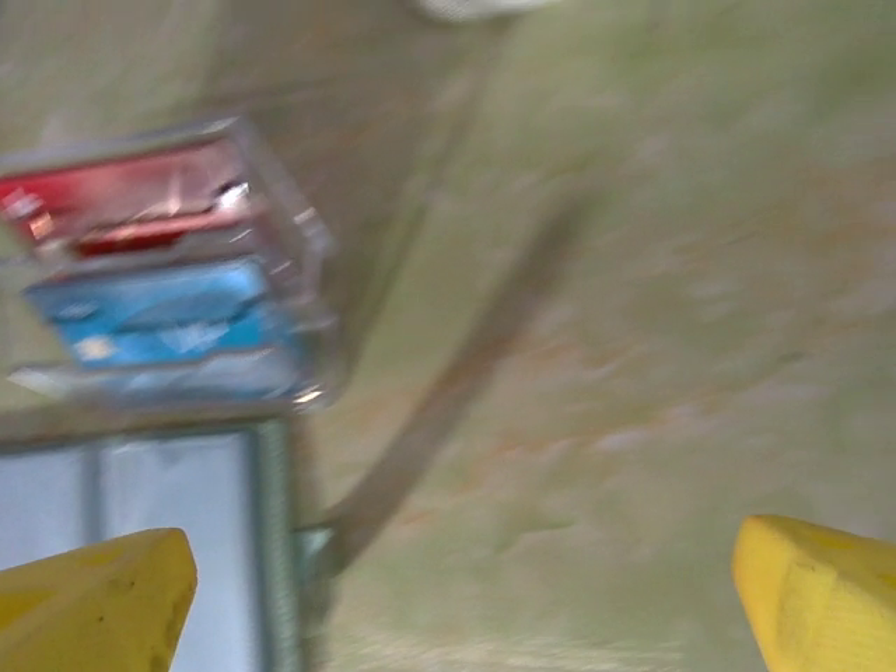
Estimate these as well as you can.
Are the gripper fingertips closer than 0.2 m to the holder at pixel [210, 511]? Answer yes or no.
Answer: Yes
does the gripper need to shift left to line up with the cards at pixel [165, 307]
Answer yes or no.
Answer: Yes
